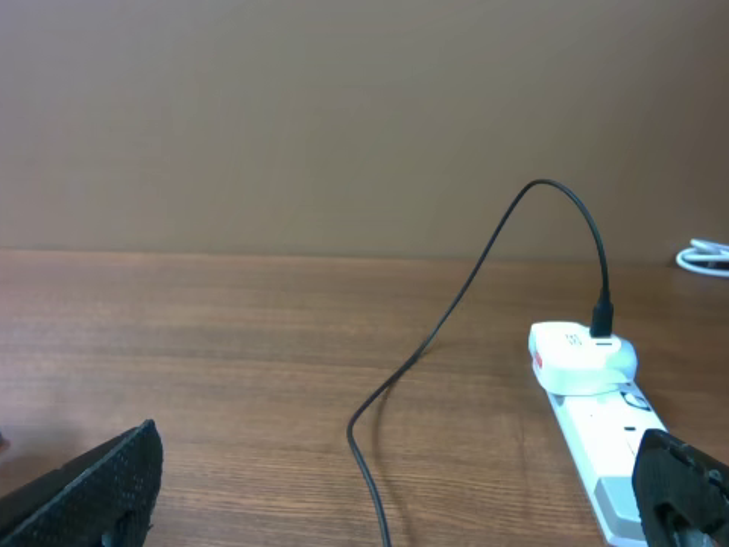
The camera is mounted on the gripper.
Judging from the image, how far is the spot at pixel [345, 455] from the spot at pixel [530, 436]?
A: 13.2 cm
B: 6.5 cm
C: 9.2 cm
A

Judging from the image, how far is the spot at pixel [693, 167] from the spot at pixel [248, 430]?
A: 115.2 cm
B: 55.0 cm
B

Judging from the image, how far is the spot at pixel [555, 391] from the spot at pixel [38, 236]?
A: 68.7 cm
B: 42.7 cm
A

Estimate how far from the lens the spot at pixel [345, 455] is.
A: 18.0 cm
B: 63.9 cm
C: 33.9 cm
C

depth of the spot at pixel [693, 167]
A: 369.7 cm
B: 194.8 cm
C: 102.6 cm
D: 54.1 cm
D

